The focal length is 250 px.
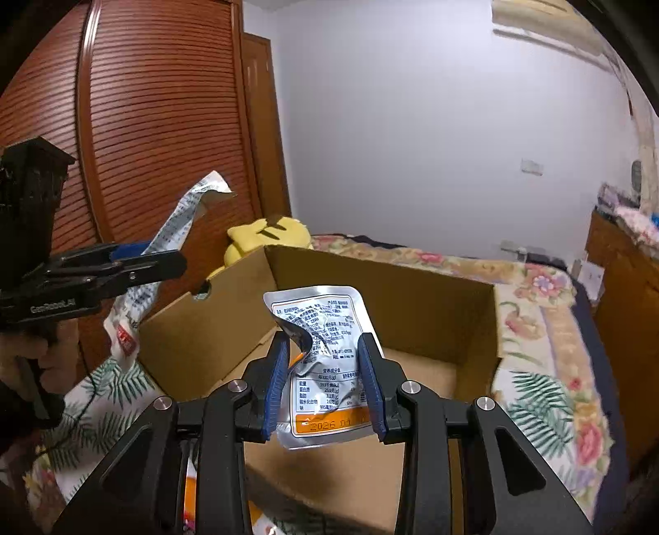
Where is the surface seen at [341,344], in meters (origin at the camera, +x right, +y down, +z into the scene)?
(0.008, 0.034, 0.117)

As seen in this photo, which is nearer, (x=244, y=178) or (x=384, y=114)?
(x=244, y=178)

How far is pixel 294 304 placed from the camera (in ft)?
0.434

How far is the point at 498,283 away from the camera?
33.67 inches

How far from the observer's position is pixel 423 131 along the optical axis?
1.456 m

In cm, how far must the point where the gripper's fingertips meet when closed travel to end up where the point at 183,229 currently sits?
13.0

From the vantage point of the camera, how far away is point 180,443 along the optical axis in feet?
0.180

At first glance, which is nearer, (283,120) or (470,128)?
(470,128)

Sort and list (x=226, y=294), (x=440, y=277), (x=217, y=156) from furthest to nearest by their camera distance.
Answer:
1. (x=217, y=156)
2. (x=226, y=294)
3. (x=440, y=277)

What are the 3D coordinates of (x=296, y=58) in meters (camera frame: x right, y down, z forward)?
(-0.219, -1.749, 1.507)

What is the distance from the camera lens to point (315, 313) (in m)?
0.129

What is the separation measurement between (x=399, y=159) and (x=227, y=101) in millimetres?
1249

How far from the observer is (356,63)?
53.95 inches

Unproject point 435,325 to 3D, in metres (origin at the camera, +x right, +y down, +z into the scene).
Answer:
(0.132, 0.062, 0.275)

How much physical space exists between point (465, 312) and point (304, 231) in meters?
0.937

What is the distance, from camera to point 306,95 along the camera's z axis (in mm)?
1670

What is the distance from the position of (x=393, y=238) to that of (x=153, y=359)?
6.406 feet

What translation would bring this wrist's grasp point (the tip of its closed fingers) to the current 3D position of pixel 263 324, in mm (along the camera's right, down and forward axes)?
(-89, 38, 231)

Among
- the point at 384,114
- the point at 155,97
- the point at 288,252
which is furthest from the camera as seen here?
the point at 384,114

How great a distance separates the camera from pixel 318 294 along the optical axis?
0.454ft

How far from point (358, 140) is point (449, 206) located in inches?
32.78

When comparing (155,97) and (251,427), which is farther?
(155,97)

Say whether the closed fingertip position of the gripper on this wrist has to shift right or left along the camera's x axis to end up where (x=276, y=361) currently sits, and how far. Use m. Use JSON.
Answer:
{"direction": "left", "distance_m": 0.020}

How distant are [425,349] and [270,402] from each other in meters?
0.272

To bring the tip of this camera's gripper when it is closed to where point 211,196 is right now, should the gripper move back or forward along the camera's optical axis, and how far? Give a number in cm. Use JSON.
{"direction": "forward", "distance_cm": 4.4}

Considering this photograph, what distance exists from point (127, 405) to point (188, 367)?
13.8 centimetres

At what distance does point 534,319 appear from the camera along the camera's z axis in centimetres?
64.7
